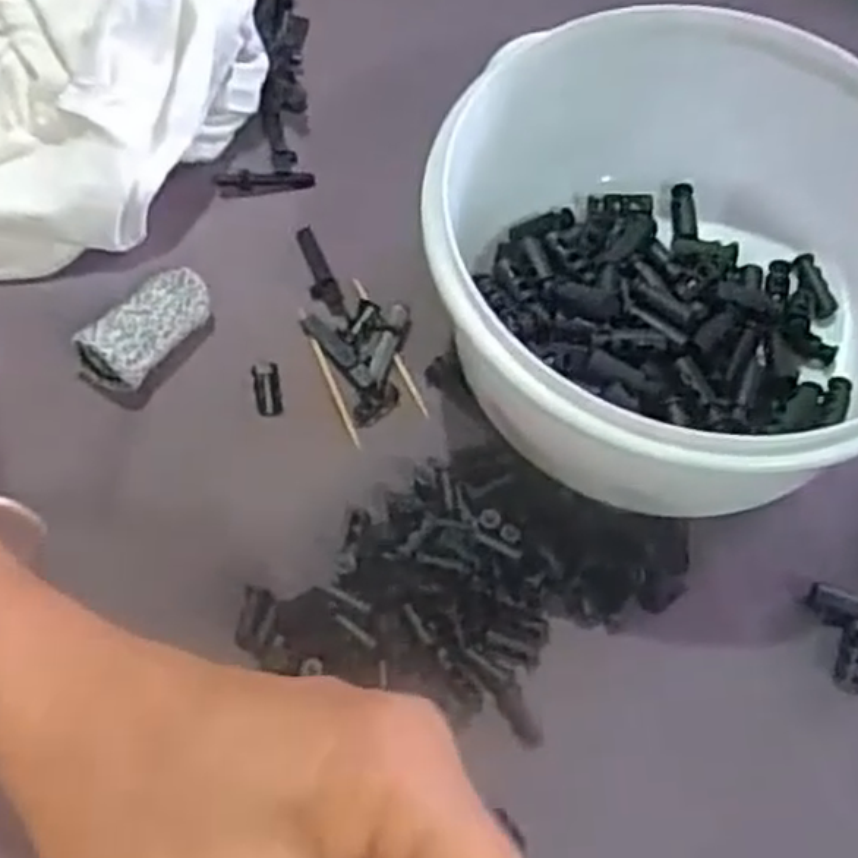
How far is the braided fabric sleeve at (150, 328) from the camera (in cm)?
33.7
